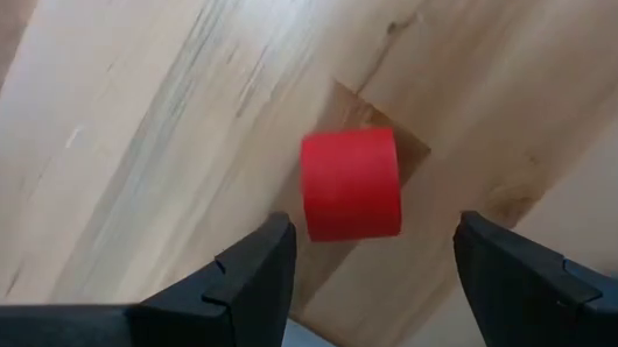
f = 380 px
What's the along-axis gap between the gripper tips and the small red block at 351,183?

8 mm along the approach axis.

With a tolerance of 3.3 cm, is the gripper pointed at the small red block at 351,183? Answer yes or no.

Yes

